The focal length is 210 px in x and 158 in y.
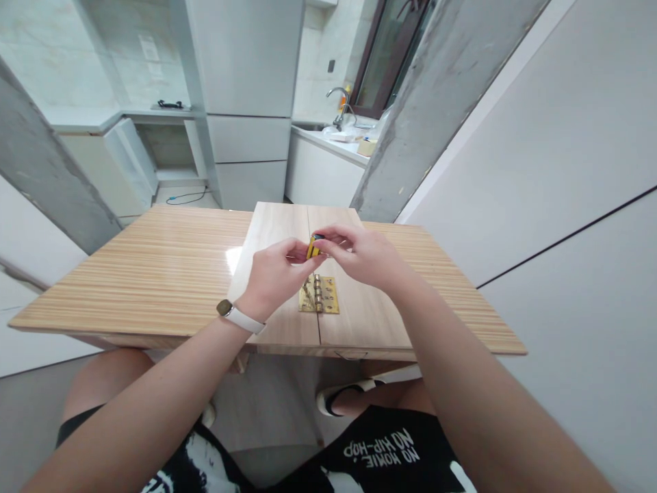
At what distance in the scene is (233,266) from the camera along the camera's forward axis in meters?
0.444

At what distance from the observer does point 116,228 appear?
0.557 meters

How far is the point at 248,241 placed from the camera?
1.682ft

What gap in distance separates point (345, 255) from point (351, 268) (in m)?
0.023

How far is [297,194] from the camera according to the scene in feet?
5.768

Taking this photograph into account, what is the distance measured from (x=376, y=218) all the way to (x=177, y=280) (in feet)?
2.572

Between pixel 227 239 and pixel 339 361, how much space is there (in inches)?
36.47

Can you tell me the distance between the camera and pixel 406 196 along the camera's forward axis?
30.96 inches

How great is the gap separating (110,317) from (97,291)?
8.2 centimetres

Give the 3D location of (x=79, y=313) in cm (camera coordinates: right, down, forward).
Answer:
(-42.4, 15.4, 30.5)

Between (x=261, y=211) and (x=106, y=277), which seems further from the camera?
(x=261, y=211)

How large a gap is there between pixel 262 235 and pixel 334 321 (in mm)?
326

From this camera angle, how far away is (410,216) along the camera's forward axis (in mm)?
817

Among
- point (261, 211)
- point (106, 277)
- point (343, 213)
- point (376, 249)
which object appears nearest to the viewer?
point (376, 249)

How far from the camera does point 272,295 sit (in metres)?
0.259

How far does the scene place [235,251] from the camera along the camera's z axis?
0.472 metres

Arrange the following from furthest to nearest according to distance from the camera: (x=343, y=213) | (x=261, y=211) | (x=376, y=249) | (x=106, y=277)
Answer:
(x=343, y=213) → (x=261, y=211) → (x=106, y=277) → (x=376, y=249)

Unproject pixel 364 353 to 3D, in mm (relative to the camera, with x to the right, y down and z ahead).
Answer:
(71, 294, 467)

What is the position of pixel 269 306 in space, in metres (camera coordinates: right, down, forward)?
(-0.074, 0.098, 0.257)

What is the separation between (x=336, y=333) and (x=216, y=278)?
268 mm

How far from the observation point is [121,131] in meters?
1.209

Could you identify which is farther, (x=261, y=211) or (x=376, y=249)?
(x=261, y=211)
